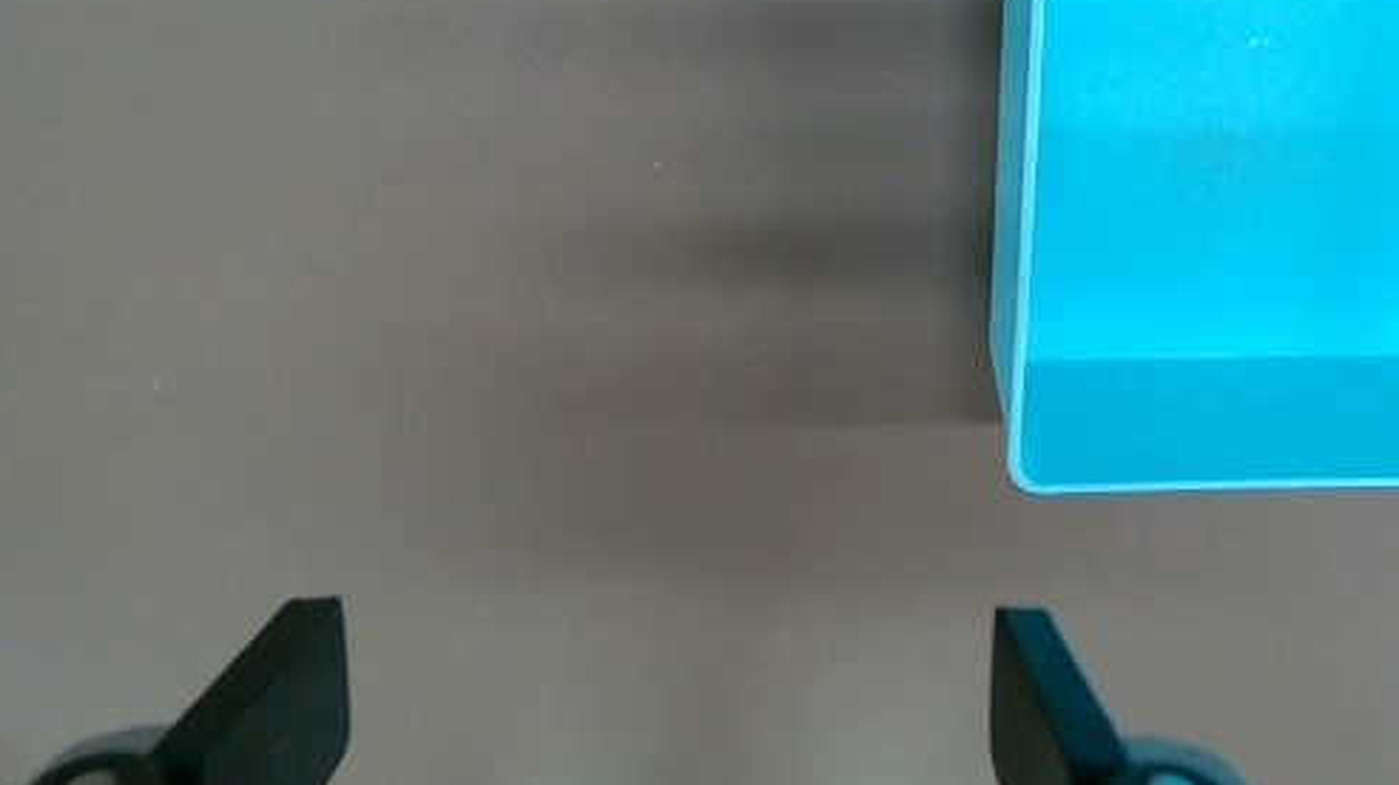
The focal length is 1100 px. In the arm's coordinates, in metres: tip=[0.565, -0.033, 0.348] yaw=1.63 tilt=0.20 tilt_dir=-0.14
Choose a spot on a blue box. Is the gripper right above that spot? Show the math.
Blue box: at (1329, 103)
Going straight down, the gripper lands at: (749, 130)
Offset right in the image ≈ 0.256 m
Offset up in the image ≈ 0.013 m
Image right, in the arm's axes = (cos(yaw), sin(yaw)) = (cos(1.63), sin(1.63)) = (-0.059, 0.998)
Image up, in the arm's axes = (-sin(yaw), cos(yaw)) = (-0.998, -0.059)
Move = offset right × image right + offset up × image up = 0.256 × (-0.059, 0.998) + 0.013 × (-0.998, -0.059) = (-0.028, 0.255) m
Target = tip + move = (0.565, -0.033) + (-0.028, 0.255) = (0.537, 0.222) m
Distance to move = √((-0.028)² + 0.255²) = 0.257 m
Lined up (within 0.02 m)? 0.257 ≥ 0.02, so no
